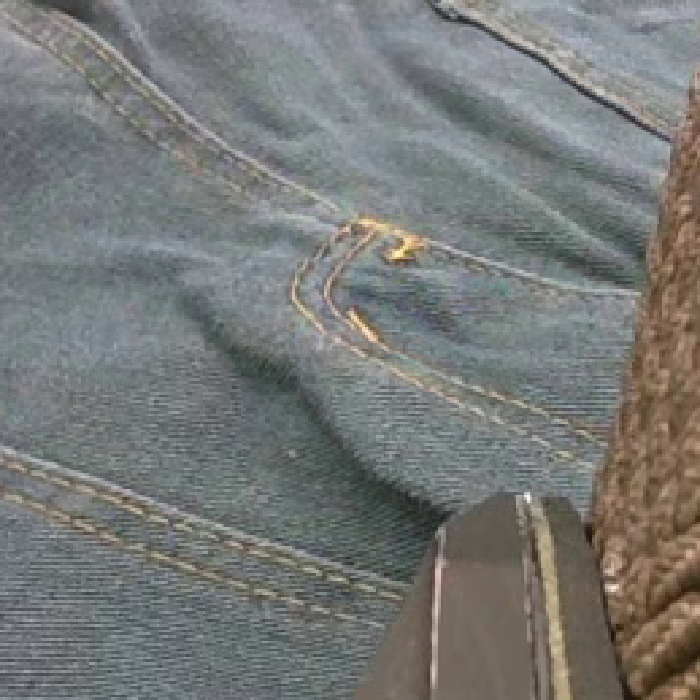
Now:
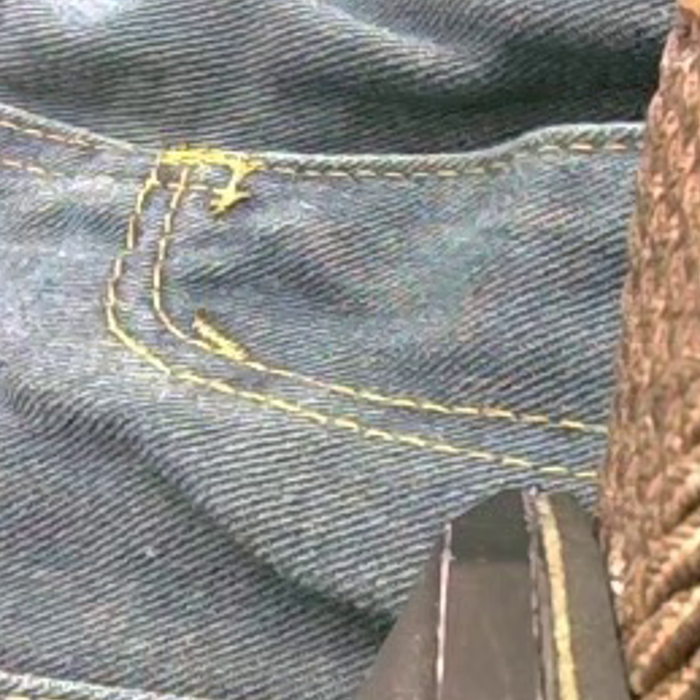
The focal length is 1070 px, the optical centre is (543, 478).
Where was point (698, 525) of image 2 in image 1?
moved
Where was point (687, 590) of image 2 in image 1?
moved
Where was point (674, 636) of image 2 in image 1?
moved
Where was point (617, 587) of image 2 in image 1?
on the gripper
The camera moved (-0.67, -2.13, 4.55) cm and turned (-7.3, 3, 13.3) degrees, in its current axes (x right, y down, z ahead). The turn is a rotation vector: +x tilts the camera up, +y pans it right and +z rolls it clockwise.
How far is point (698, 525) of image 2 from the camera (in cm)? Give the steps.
In image 1: it moved, so can't triangulate
Depth ≈ 6.3 cm
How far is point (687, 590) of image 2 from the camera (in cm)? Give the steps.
In image 1: it moved, so can't triangulate
Depth ≈ 6.4 cm
